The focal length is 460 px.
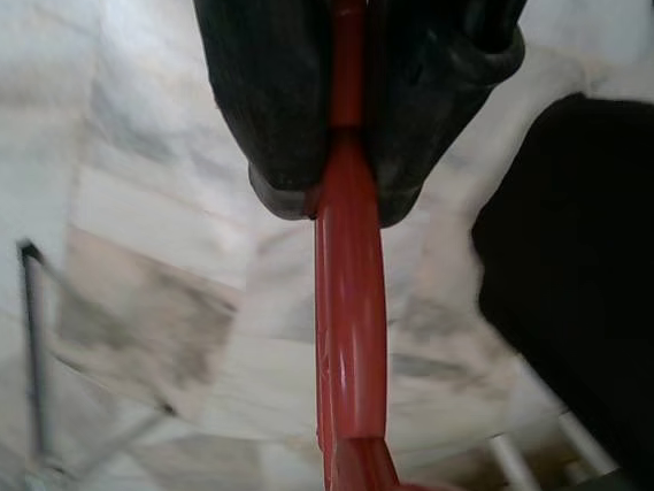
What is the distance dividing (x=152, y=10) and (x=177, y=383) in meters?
0.687

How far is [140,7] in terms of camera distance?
0.619 meters

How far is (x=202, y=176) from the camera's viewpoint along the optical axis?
744 millimetres

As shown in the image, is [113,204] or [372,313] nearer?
[372,313]

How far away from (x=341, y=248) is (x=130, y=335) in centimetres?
89.7

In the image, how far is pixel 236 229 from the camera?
2.620 ft

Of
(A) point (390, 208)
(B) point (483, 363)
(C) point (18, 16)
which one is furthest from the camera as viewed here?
(B) point (483, 363)

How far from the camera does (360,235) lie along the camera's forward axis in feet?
0.236

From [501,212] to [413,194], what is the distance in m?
0.784

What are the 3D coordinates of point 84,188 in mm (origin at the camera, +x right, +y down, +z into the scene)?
(-388, -92, 722)

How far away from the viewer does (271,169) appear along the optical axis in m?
0.076

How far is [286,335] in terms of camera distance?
922mm

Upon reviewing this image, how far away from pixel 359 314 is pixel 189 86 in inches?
26.93

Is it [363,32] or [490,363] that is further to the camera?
[490,363]

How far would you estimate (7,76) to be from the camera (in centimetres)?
63.2

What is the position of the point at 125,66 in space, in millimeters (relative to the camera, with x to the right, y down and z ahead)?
(-288, -256, 649)

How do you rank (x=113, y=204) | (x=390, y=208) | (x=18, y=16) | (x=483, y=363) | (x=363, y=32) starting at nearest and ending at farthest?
1. (x=363, y=32)
2. (x=390, y=208)
3. (x=18, y=16)
4. (x=113, y=204)
5. (x=483, y=363)

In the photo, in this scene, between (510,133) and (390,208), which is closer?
(390,208)

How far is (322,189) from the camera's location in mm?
74

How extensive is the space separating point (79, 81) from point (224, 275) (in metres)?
0.384

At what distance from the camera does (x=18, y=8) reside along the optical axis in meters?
0.598

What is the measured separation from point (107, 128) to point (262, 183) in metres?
0.700

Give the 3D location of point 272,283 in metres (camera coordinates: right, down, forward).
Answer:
(-0.103, 0.071, 0.861)
